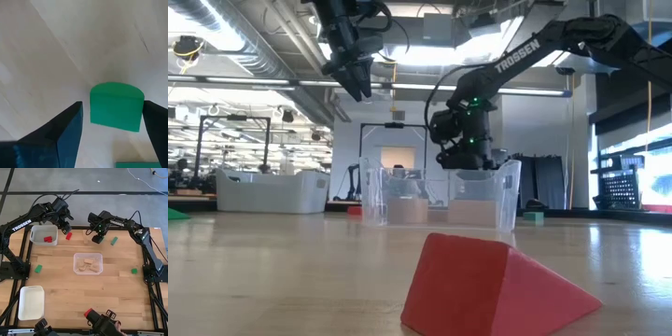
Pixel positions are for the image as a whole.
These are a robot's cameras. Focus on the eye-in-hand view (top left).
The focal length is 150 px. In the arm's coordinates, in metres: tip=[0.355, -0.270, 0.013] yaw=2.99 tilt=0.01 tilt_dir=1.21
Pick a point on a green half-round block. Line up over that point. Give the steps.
Green half-round block: pixel (116, 106)
Spot straight below the gripper: (113, 108)
Gap right in the image ≈ 0.002 m
Gap up in the image ≈ 0.001 m
Image right, in the arm's axes = (cos(yaw), sin(yaw)) = (cos(2.99), sin(2.99)) = (-0.989, 0.151)
Image up, in the arm's axes = (-sin(yaw), cos(yaw)) = (-0.151, -0.989)
Move = gap right × image right + gap up × image up = 0.002 × (-0.989, 0.151) + 0.001 × (-0.151, -0.989) = (-0.002, -0.001) m
Target = tip + move = (0.355, -0.270) + (-0.002, -0.001) = (0.353, -0.271) m
Length of the move = √((-0.002)² + (-0.001)²) = 0.002 m
Lined up before the move (within 0.02 m)? 0.002 < 0.02, so yes
